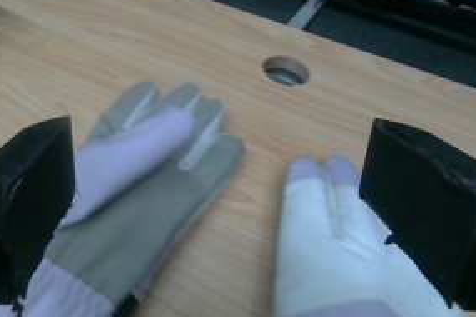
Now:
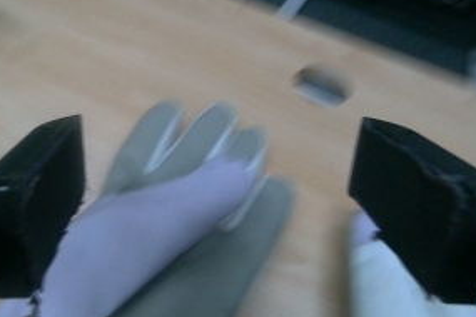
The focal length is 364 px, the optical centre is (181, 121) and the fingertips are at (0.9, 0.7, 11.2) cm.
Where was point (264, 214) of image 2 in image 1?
[215, 159]
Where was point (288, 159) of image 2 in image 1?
[249, 123]
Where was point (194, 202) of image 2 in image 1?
[149, 137]
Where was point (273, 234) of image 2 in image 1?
[222, 175]
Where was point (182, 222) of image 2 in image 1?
[139, 152]
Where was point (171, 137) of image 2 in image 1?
[146, 105]
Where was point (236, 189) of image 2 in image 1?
[183, 131]
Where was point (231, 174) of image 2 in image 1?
[180, 120]
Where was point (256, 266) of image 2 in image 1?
[203, 194]
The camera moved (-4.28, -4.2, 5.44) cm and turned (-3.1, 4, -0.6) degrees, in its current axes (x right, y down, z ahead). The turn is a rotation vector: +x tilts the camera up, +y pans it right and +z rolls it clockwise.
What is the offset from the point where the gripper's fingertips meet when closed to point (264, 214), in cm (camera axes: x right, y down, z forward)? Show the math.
Match in image 1: (215, 159)
Lens distortion: small
Corrected for the turn = (215, 159) rotated by (3.1, -4, 0.6) degrees = (189, 139)
Disparity in x = 189 − 264 = -75 px
Pixels from centre = 189 − 181 = 8 px
Depth = (focal length × move right − pixels from centre × move ahead) ÷ disparity = (364 × (-4.28) − 8 × 5.44) ÷ (-75) = (-1557.92 − 43.52) ÷ (-75) = -1601.44 ÷ (-75) = 21.4 cm
Right of the camera = (x − centre x) × depth ÷ focal length = (264 − 181) × 21.4 ÷ 364 = 4.9 cm
Down from the camera = (y − centre y) × depth ÷ focal length = (214 − 121) × 21.4 ÷ 364 = 5.5 cm
From the fingertips = (right, down, depth) − fingertips = (4.9, 5.5, 21.4) − (0.9, 0.7, 11.2) = (4.0, 4.8, 10.2) cm
Is that point where the fingertips would close? no
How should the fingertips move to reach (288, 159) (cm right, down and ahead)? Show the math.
Match in image 1: (249, 123)
Lens distortion: small
Corrected for the turn = (249, 123) rotated by (3.1, -4, 0.6) degrees = (223, 104)
Disparity in x = 223 − 288 = -65 px
Pixels from centre = 223 − 181 = 42 px
Depth = (focal length × move right − pixels from centre × move ahead) ÷ disparity = (364 × (-4.28) − 42 × 5.44) ÷ (-65) = (-1557.92 − 228.48) ÷ (-65) = -1786.4 ÷ (-65) = 27.5 cm
Right of the camera = (x − centre x) × depth ÷ focal length = (288 − 181) × 27.5 ÷ 364 = 8.1 cm
Down from the camera = (y − centre y) × depth ÷ focal length = (159 − 121) × 27.5 ÷ 364 = 2.9 cm
From the fingertips = (right, down, depth) − fingertips = (8.1, 2.9, 27.5) − (0.9, 0.7, 11.2) = (7.2, 2.2, 16.3) cm
Is that point where the fingertips would close? no
